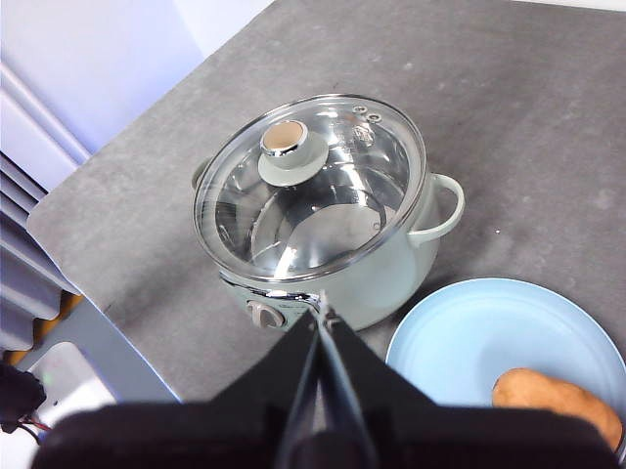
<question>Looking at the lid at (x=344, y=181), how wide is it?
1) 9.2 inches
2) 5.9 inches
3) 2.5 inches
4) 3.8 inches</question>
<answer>1</answer>
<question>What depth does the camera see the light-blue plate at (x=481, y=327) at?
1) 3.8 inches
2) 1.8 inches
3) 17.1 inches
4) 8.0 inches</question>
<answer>3</answer>
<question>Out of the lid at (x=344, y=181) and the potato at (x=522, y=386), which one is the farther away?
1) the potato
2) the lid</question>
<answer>2</answer>
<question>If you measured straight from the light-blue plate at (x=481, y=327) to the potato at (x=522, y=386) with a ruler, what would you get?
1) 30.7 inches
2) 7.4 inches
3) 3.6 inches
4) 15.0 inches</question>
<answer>3</answer>
